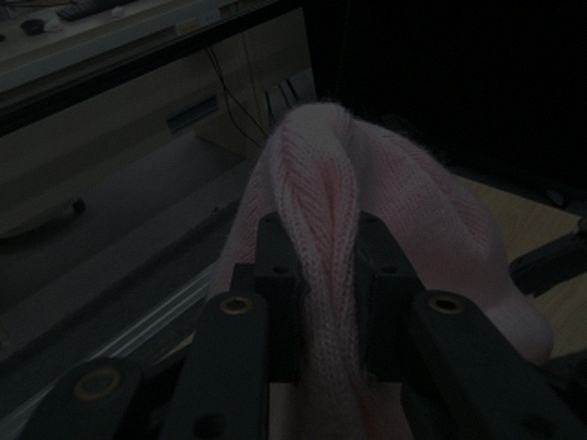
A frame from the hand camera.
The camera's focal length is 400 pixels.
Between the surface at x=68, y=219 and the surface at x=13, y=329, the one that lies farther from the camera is the surface at x=68, y=219.
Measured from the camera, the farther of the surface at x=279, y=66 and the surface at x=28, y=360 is the surface at x=279, y=66.
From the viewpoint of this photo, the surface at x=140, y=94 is 1.21 m away.
